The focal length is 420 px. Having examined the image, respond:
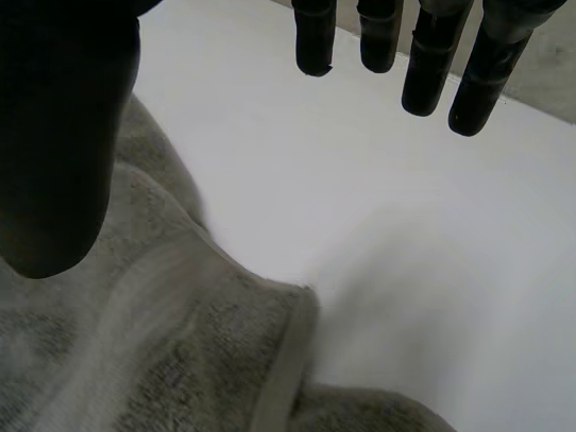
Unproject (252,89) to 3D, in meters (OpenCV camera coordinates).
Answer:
(-0.047, -0.167, 0.554)

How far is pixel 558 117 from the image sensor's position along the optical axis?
0.57 metres

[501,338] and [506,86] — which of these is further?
[506,86]

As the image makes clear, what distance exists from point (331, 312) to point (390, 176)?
181 mm

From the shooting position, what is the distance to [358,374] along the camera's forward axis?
33.3 cm

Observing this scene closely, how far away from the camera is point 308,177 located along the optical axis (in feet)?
1.50

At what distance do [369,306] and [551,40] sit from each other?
1.474 feet

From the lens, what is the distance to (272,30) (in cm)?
68.4

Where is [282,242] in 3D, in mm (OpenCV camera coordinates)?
(-5, 26, 405)

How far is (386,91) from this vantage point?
57.3 centimetres

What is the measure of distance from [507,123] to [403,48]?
0.696ft

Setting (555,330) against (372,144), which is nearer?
(555,330)

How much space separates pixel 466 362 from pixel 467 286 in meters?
0.07

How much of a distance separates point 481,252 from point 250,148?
270 mm

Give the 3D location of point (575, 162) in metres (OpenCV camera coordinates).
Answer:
(0.354, -0.065, 0.503)

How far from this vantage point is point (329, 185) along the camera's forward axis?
0.45 m

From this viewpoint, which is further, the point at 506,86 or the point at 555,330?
the point at 506,86

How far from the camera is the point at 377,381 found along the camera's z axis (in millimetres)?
330

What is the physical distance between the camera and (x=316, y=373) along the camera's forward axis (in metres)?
0.33

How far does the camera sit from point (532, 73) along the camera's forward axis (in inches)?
22.45

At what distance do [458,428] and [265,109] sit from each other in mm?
396
